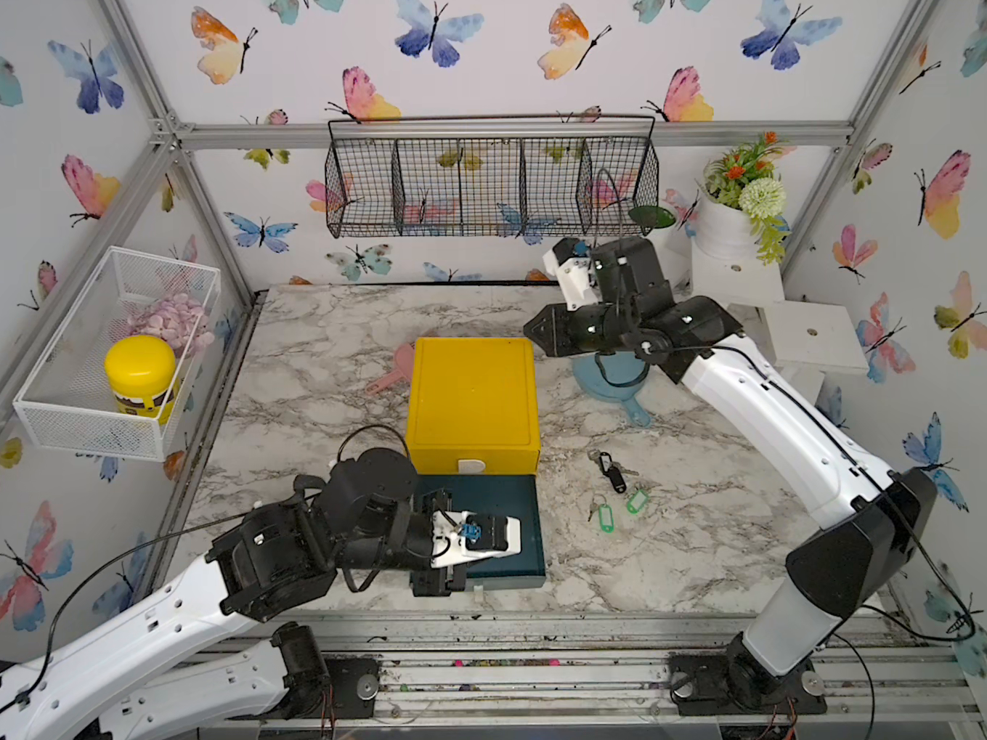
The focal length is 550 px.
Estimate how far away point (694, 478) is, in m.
0.96
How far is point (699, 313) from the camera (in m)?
0.55
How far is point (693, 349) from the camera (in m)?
0.52
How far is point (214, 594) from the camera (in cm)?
43.8
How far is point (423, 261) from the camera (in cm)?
123.7
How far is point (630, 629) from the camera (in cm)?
82.3
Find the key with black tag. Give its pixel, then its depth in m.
(616, 473), 0.959 m
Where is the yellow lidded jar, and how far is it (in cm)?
(141, 371), 64.2 cm
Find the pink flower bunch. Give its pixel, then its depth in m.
(179, 319), 0.704 m
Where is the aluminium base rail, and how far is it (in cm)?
(438, 669), 78.3 cm
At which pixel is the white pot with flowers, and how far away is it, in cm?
(741, 213), 86.7 cm
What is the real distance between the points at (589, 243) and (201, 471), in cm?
78.8
